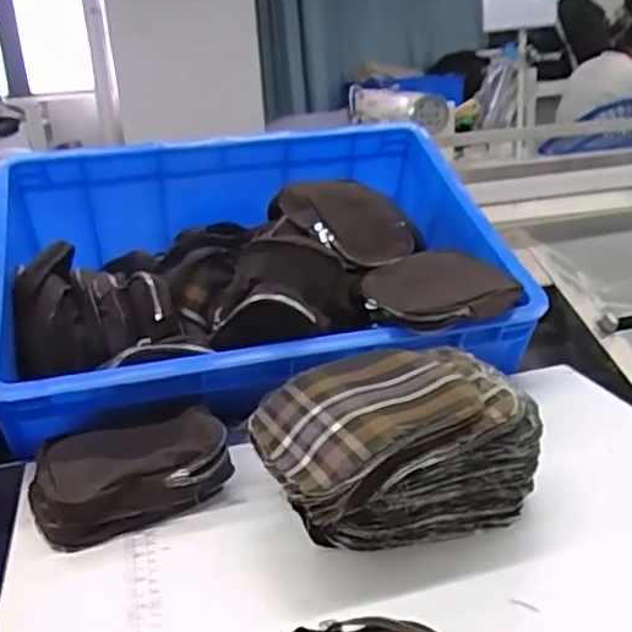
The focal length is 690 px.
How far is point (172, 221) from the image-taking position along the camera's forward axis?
3.044ft

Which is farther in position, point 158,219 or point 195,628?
point 158,219

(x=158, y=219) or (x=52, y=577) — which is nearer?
(x=52, y=577)

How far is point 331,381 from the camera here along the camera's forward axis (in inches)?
19.36

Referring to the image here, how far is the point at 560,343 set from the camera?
1.004 m

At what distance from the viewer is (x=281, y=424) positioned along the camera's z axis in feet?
1.584

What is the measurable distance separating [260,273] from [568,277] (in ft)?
1.773

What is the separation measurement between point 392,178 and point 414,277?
29.0 cm

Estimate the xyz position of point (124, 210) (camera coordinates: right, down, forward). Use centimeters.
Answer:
(-24.8, -13.7, 88.7)

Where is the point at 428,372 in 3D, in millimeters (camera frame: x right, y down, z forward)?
(80, 40, 491)

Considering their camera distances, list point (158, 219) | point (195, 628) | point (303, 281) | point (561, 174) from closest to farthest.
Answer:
point (195, 628) → point (303, 281) → point (158, 219) → point (561, 174)

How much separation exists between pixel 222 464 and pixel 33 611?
0.159 metres

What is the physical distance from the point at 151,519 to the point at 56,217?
49.2cm

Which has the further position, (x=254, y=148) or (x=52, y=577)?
(x=254, y=148)

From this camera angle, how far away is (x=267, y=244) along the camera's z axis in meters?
0.689

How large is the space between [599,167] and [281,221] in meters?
0.713

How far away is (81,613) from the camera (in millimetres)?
424

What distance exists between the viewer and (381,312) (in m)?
0.633

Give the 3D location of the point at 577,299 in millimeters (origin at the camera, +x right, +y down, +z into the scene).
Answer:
(374, -24, 990)

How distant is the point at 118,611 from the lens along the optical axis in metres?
0.426

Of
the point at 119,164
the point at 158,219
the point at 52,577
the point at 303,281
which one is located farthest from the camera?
the point at 158,219

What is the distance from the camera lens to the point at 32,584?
449mm

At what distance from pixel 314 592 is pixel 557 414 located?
0.966 feet
